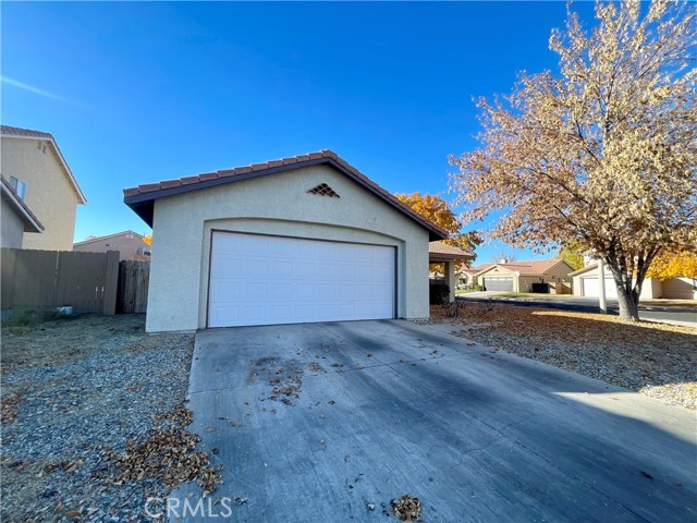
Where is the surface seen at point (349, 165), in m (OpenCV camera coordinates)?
(0.02, -2.88, 8.79)

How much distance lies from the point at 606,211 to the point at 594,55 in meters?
5.21

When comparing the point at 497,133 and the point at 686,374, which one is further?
the point at 497,133

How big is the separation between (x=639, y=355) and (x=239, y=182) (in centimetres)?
1019

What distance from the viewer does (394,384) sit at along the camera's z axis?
14.7 feet

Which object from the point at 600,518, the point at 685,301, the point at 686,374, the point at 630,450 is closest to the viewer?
the point at 600,518

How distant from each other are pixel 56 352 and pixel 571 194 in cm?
1434

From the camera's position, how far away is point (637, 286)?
38.0 feet

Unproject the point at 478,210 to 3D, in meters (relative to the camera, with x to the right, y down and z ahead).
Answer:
(5.18, -2.02, 11.71)

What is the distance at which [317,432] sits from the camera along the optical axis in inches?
124

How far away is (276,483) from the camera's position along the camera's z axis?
2383 millimetres

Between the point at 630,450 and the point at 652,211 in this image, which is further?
the point at 652,211

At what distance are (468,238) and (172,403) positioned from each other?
1008 inches

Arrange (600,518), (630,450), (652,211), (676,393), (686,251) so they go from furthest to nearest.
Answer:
(686,251)
(652,211)
(676,393)
(630,450)
(600,518)

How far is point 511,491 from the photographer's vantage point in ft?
7.88

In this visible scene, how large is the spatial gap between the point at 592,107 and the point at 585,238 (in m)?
4.39

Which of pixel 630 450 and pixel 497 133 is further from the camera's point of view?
pixel 497 133

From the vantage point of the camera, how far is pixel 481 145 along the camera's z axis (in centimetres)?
1187

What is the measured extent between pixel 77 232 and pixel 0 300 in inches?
601

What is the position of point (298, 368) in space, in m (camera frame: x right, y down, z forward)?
(-0.82, 1.78, 4.89)

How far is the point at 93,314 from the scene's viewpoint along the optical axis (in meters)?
9.58

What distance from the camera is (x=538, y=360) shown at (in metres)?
5.96

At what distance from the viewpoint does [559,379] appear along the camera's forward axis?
4977 millimetres
